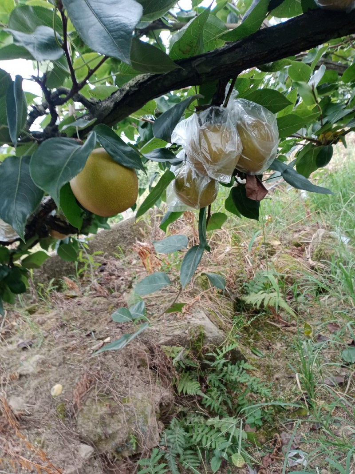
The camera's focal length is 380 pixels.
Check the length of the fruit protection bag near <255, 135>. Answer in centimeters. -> It measures roughly 11.5 centimetres.
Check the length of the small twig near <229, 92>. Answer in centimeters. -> It measures roughly 4.9 centimetres.
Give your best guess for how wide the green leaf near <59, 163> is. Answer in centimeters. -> Around 5.4 centimetres across.
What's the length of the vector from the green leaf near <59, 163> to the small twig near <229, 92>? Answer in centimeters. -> Somewhere around 30.0 centimetres.
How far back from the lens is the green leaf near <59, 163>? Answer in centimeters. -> Its depth is about 44.6 centimetres.
